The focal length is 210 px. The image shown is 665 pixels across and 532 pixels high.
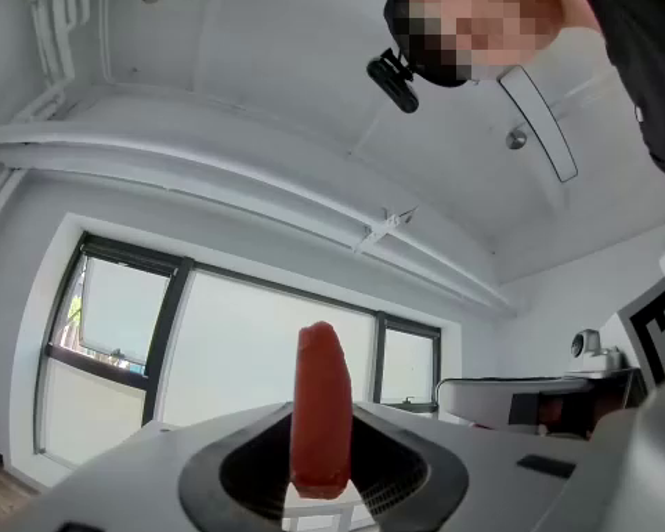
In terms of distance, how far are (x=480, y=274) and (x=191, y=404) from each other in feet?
7.801

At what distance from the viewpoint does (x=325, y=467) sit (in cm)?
5.0

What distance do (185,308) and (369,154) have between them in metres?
2.015

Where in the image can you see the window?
[263, 358]

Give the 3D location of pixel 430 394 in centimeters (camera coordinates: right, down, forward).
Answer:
(106.2, 131.3, 183.9)

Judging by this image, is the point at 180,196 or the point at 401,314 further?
the point at 401,314

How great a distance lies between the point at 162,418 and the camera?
33.94 inches

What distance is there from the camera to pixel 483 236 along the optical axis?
2.638 metres

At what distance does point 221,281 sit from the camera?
1.398m

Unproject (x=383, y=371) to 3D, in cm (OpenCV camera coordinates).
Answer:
(46.8, 91.9, 168.1)

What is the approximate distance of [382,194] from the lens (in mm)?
1919

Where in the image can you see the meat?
[320, 409]

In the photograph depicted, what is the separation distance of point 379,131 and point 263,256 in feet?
4.769

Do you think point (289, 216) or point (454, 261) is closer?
point (289, 216)

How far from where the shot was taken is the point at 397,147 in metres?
1.798

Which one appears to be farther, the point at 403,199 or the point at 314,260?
the point at 403,199

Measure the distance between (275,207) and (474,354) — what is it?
2412 mm

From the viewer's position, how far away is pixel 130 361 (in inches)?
39.82

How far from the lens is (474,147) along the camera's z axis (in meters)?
1.634
